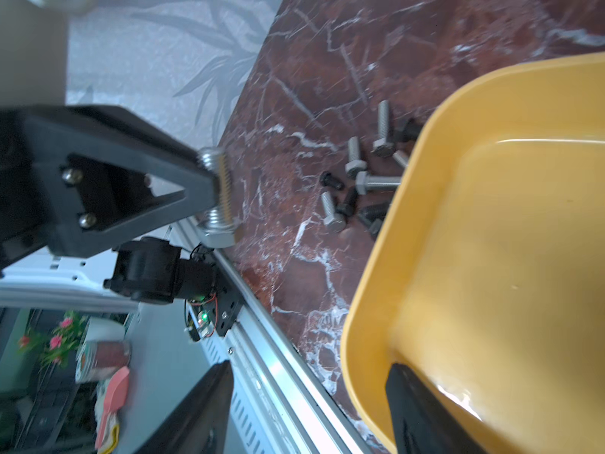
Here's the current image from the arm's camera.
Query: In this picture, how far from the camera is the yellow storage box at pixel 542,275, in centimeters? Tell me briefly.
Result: About 17.4 cm.
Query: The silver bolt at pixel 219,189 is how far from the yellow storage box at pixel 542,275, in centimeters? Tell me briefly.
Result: Around 22.0 cm, point to point.
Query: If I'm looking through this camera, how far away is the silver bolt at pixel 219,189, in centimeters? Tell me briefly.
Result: The silver bolt at pixel 219,189 sits about 13.3 cm away.
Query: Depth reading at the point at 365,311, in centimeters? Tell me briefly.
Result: Roughly 20.0 cm from the viewpoint.
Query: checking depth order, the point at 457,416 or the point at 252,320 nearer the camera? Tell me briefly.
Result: the point at 457,416
